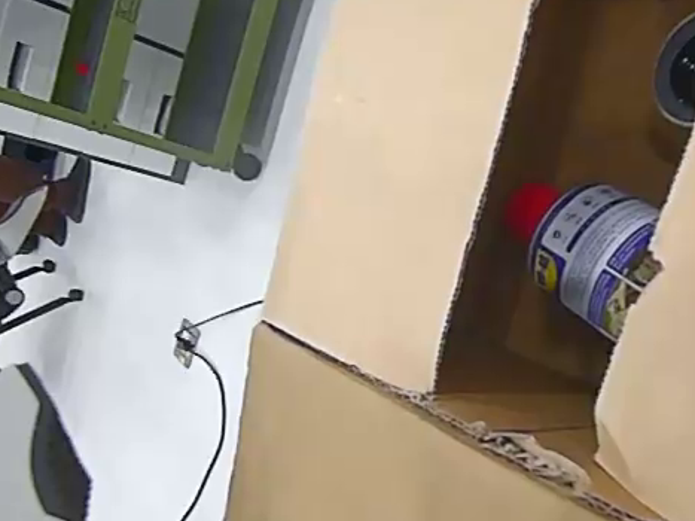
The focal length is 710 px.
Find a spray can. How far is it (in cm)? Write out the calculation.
Location: (588, 238)
Edges: (548, 292), (610, 187)
Apparent size = sqrt((610 - 548)^2 + (292 - 187)^2) = 122 px
Physical size: about 5.9 cm
Distance from the camera = focal length * physical size / apparent size = 710 * 5.9 / 122 = 34.3 cm
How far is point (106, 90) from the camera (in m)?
1.567
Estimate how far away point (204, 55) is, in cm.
184.0
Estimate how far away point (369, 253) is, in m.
0.318
